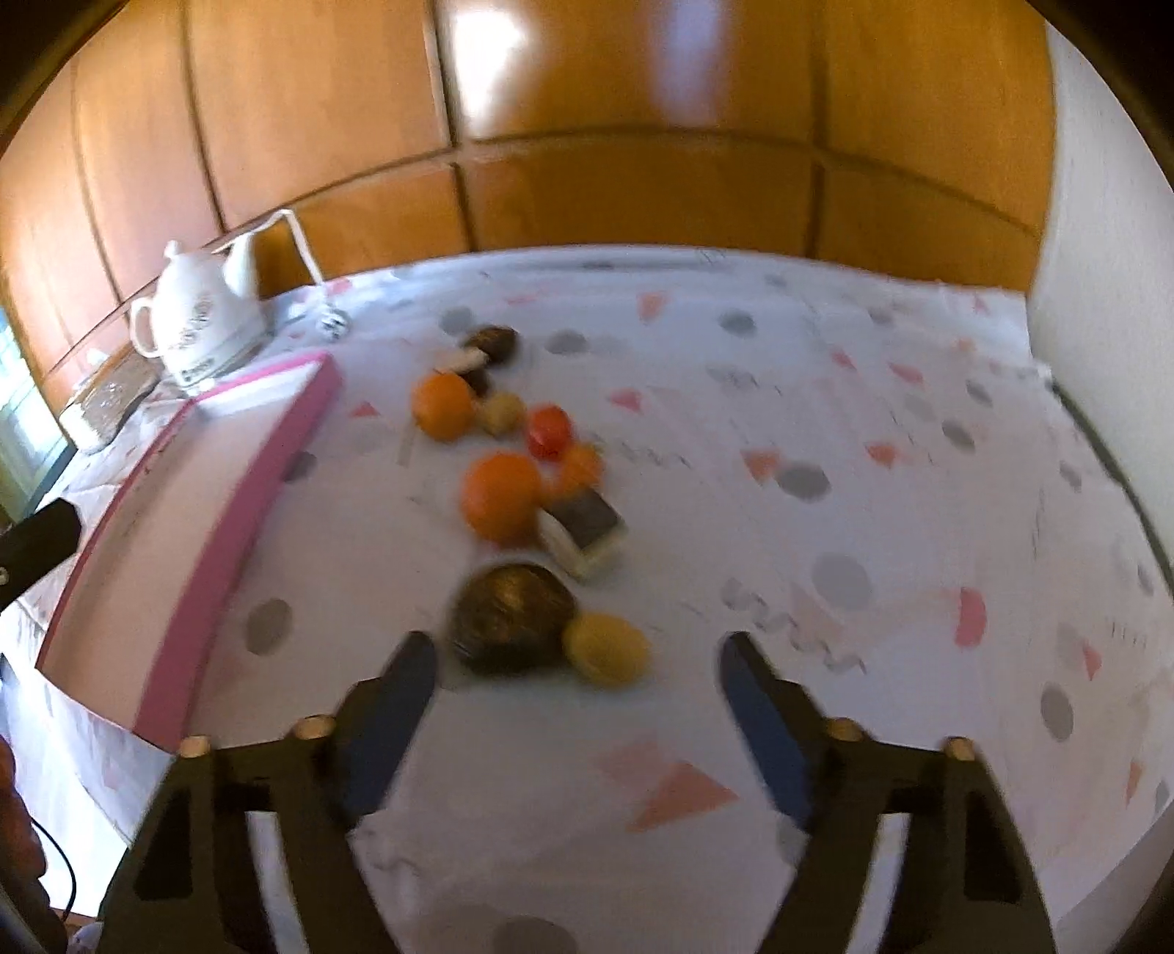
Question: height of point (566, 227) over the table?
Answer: 5.7 centimeters

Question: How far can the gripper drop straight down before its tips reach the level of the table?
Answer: 3.5 centimeters

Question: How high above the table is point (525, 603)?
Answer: 2.1 centimeters

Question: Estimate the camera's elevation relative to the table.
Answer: 15.4 centimeters

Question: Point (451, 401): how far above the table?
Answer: 2.4 centimeters

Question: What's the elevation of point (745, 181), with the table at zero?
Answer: 12.0 centimeters

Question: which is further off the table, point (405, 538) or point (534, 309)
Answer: point (534, 309)

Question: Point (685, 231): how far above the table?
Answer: 5.2 centimeters

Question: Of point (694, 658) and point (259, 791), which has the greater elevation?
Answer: point (259, 791)

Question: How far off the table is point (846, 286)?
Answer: 2.4 centimeters

